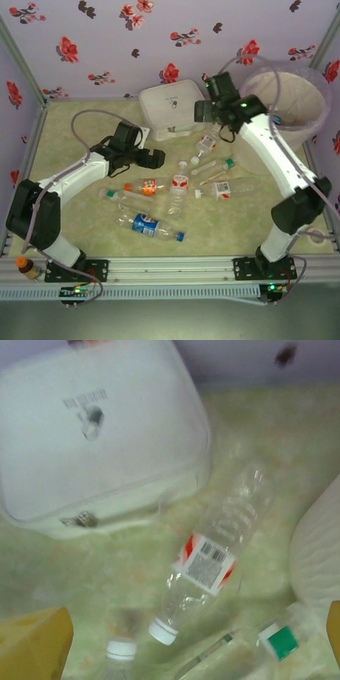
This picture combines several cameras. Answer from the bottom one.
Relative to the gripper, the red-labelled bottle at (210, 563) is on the right.
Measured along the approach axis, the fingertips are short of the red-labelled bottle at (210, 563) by 0.18 m.
